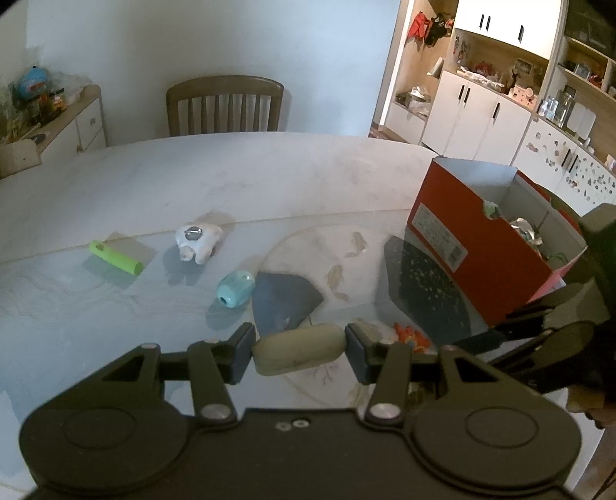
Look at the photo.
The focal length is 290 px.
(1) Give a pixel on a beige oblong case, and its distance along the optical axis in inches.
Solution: (299,353), 5.5 inches
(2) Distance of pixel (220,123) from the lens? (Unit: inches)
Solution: It's roughly 40.6 inches from the lens.
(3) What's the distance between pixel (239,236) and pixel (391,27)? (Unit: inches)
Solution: Approximately 52.8 inches.
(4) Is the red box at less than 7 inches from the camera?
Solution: No
